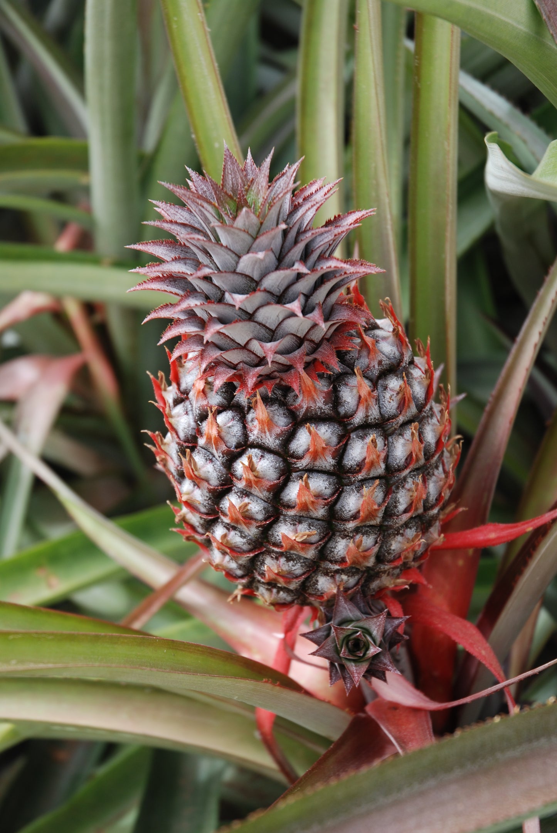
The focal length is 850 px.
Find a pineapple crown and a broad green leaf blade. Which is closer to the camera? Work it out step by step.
Pineapple crown: at (255, 276), depth ~ 31.2 cm
Broad green leaf blade: at (434, 191), depth ~ 38.9 cm
Compare the depths: 31.2 < 38.9
Closer to the camera: pineapple crown
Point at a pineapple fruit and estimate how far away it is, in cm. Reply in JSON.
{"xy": [291, 400], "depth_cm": 31.5}
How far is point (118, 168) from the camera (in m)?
0.532
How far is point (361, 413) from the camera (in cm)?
31.5
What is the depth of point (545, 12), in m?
0.312
